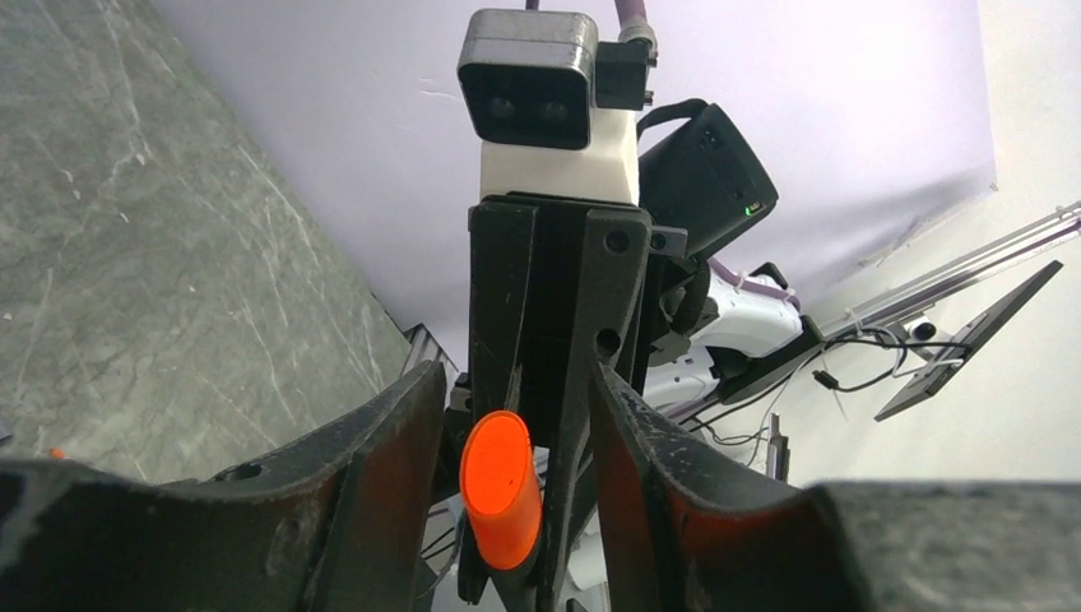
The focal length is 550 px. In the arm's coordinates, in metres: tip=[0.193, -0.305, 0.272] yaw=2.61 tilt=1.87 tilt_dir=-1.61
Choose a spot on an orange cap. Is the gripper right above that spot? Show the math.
Orange cap: at (500, 491)
Where the gripper would land: below the image
Gap right in the image ≈ 0.007 m
Gap up in the image ≈ -0.039 m (measured parallel to the ground, though from here the point appears above the landing spot)
Image right, in the arm's axes = (cos(yaw), sin(yaw)) = (cos(2.61), sin(2.61)) = (-0.862, 0.507)
Image up, in the arm's axes = (-sin(yaw), cos(yaw)) = (-0.507, -0.862)
Move = gap right · image right + gap up · image up = 0.007 · (-0.862, 0.507) + (-0.039) · (-0.507, -0.862) = (0.014, 0.037) m
New position = tip + move = (0.193, -0.305) + (0.014, 0.037) = (0.207, -0.268) m
Distance to move = √(0.014² + 0.037²) = 0.040 m
Lined up (within 0.02 m)? 0.040 ≥ 0.02, so no
